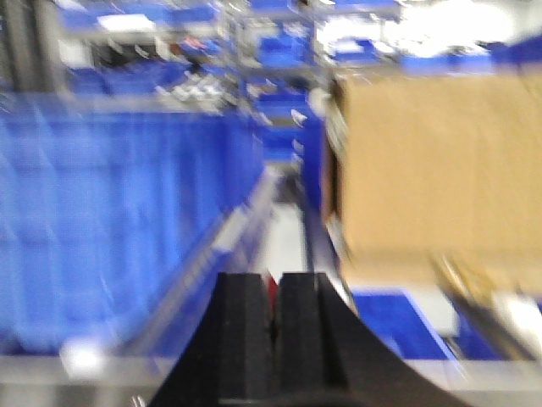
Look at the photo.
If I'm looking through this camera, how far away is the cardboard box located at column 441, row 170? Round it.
Approx. 35 centimetres.
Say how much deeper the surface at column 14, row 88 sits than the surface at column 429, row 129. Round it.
Approx. 55 centimetres.
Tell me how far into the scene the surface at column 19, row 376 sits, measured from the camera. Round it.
Approx. 22 centimetres.
